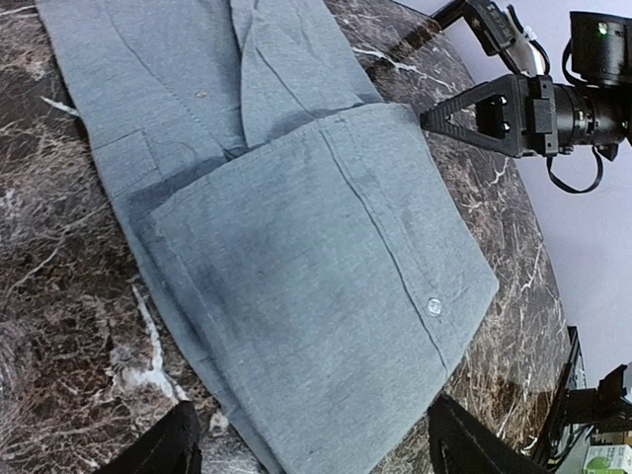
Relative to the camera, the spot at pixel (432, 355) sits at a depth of 21.2 cm.
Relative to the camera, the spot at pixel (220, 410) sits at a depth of 15.9 cm.
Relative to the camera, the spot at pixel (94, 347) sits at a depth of 13.3 cm.
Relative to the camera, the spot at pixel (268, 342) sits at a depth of 15.9 cm.
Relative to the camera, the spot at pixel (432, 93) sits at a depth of 39.6 cm.
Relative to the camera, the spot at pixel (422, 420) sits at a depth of 23.7 cm.
